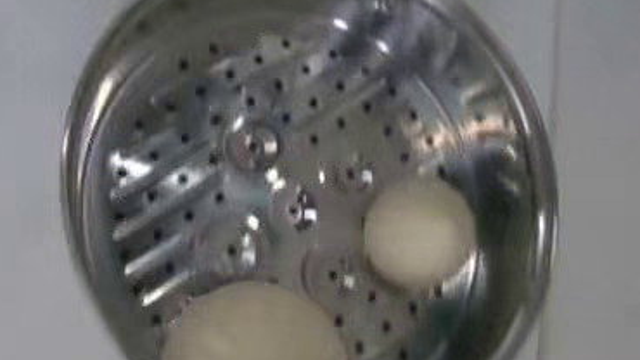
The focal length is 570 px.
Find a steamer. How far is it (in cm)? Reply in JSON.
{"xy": [203, 146], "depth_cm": 39.1}
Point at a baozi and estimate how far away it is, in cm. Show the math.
Location: (419, 231)
Endpoints: (373, 266), (464, 199)
Apparent size = √((464 - 373)² + (266 - 199)²) = 113 px
Real size ≈ 7.3 cm
Depth = focal length × real size / apparent size = 570 × 7.3 / 113 = 36.8 cm
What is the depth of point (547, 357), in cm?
57.6
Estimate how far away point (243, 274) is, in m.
0.38
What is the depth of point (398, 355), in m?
0.40
